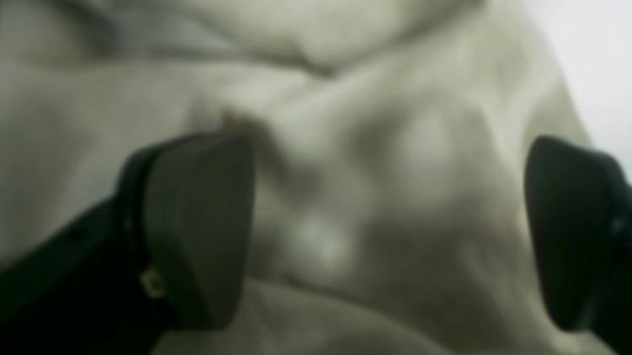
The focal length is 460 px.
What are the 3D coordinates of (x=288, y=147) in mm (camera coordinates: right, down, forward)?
(-6, -7, 115)

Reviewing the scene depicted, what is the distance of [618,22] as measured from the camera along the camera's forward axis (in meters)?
0.145

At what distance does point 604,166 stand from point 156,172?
73 millimetres

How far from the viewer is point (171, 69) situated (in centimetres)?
12.0

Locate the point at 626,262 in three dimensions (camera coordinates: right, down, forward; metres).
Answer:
(0.048, 0.013, 0.065)

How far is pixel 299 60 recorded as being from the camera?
0.119 meters

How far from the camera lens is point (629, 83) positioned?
142mm

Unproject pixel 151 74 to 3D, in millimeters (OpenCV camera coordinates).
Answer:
(-39, -25, 120)

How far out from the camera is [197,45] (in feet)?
0.394

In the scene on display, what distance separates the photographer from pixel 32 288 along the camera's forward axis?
0.064 metres

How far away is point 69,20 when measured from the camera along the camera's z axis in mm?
122

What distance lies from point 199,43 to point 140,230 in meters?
0.060

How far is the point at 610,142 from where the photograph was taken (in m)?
0.141

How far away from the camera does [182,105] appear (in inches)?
4.68
